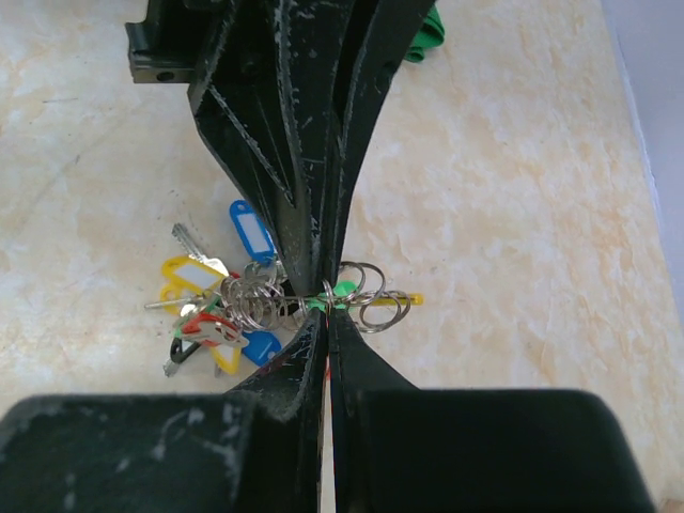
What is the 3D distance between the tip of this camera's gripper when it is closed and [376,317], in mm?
183

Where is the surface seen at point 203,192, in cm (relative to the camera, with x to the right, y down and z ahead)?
(-9.7, -4.7, 29.2)

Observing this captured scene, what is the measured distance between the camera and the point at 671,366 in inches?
18.87

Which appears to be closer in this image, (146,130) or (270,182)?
(270,182)

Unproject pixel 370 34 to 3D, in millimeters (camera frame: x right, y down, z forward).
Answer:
(8, -61, 112)

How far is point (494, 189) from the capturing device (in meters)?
0.418

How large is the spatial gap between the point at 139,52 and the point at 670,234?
2.039ft

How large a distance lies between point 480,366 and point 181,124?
1.009ft

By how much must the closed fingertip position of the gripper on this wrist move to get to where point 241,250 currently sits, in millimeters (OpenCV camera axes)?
(-67, -27, 145)

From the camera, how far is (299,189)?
0.442 ft

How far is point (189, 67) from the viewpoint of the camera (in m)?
0.146

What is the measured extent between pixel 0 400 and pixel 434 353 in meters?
0.286

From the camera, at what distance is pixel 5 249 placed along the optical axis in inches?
9.32

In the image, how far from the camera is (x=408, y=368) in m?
0.331

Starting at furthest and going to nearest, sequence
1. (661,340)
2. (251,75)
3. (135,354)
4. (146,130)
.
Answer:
(661,340) → (146,130) → (135,354) → (251,75)

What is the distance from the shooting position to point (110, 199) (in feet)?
0.873

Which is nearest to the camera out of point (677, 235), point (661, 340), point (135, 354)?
point (135, 354)

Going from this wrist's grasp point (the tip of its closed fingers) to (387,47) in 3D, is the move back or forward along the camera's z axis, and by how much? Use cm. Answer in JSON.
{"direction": "back", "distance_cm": 3.2}

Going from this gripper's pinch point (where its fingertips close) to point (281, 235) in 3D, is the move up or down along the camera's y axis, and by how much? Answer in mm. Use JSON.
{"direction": "up", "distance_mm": 29}

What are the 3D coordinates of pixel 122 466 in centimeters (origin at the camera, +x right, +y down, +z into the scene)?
(-1.6, 1.5, 3.0)

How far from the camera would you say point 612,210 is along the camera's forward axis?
498mm

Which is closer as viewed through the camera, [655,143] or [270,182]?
[270,182]

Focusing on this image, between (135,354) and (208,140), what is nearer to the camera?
(208,140)

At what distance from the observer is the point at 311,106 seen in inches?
4.59

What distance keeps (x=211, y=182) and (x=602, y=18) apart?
0.626 meters

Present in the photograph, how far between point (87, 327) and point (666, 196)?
65.1cm

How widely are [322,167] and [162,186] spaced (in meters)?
0.191
